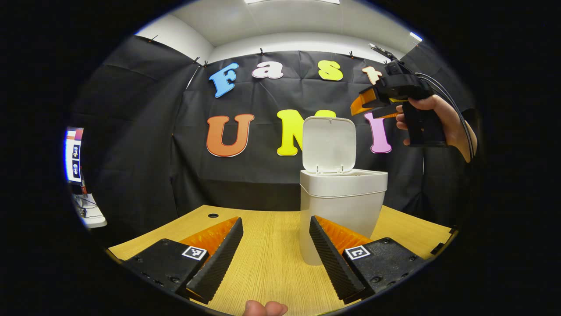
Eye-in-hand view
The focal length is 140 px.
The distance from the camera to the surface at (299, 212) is sixty-four centimetres.
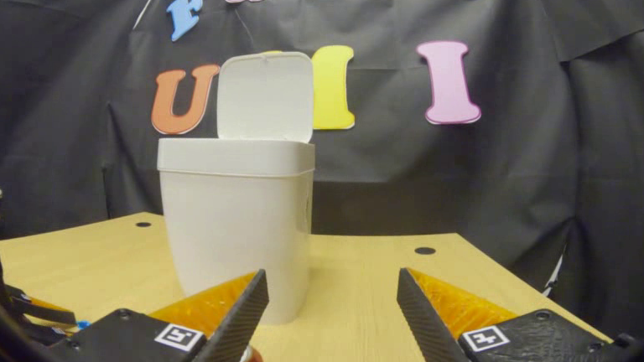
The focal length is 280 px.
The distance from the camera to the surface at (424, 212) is seventy-four centimetres.
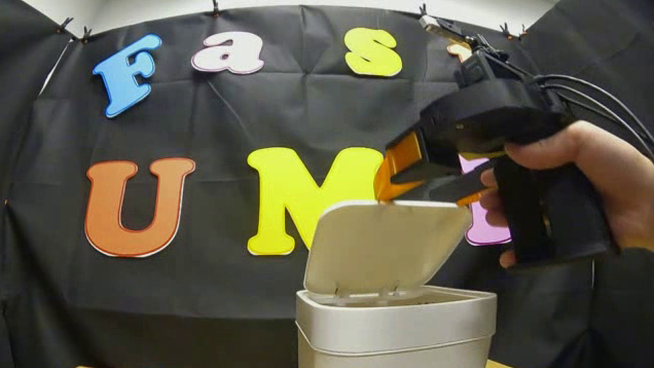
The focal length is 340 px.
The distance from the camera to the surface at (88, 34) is eighty-five centimetres.
